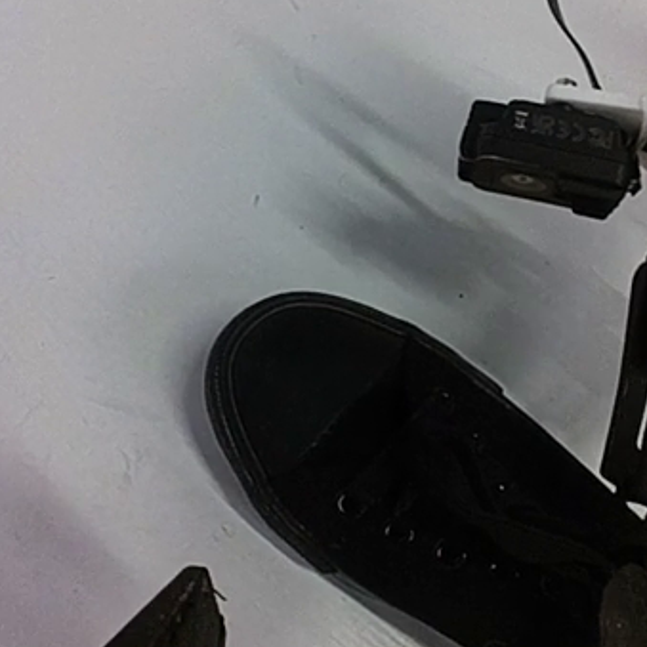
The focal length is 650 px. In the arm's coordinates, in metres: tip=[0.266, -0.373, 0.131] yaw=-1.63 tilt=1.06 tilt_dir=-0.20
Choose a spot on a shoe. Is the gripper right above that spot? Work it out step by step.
Shoe: at (378, 451)
Where the gripper would land: (331, 627)
Error right in the picture ≈ 0.007 m
Error up in the picture ≈ 0.051 m
Picture right, in the arm's axes = (cos(yaw), sin(yaw)) = (cos(-1.63), sin(-1.63)) = (-0.059, -0.998)
Picture up, in the arm's axes = (-sin(yaw), cos(yaw)) = (0.998, -0.059)
Move = error right × picture right + error up × picture up = 0.007 × (-0.059, -0.998) + 0.051 × (0.998, -0.059) = (0.050, -0.010) m
Goal = tip + move = (0.266, -0.373) + (0.050, -0.010) = (0.316, -0.383) m
Length of the move = √(0.050² + (-0.010)²) = 0.051 m
Lined up (within 0.02 m)? 0.051 ≥ 0.02, so no
